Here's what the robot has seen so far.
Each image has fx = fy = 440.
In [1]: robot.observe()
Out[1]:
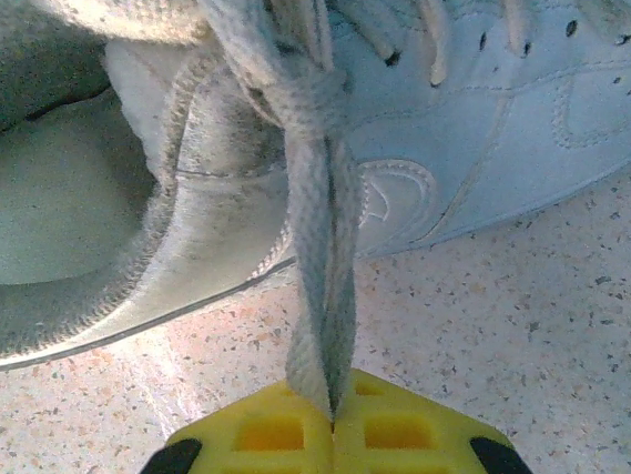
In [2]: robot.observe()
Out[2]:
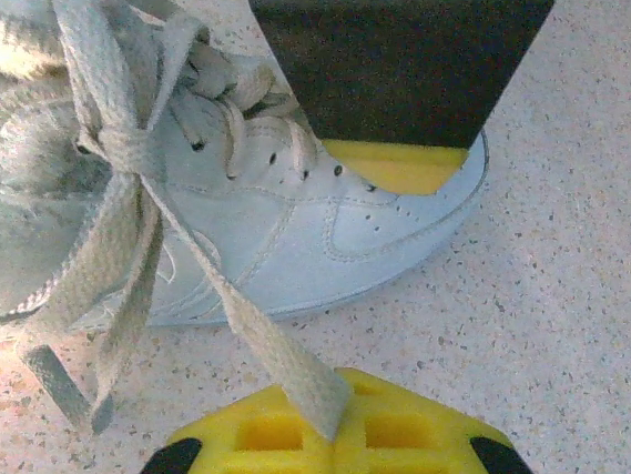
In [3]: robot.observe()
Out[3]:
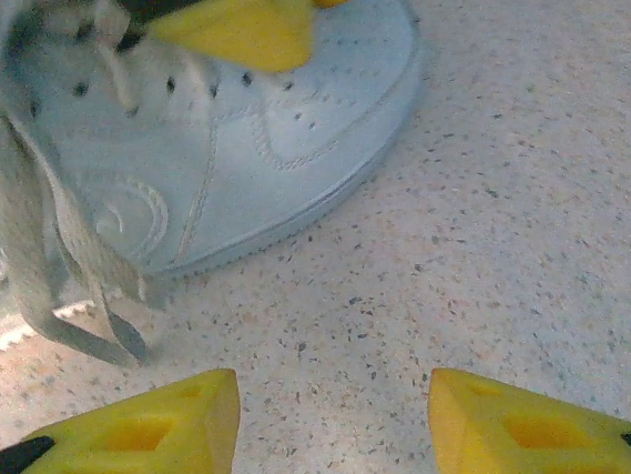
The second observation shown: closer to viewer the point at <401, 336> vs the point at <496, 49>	The point at <496, 49>
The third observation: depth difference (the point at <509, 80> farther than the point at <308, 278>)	4.9 centimeters
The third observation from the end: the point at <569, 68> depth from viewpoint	10.2 centimeters
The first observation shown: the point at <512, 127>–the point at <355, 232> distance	6.5 centimeters
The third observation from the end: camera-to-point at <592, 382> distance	16.4 centimeters
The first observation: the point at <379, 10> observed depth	7.0 centimeters
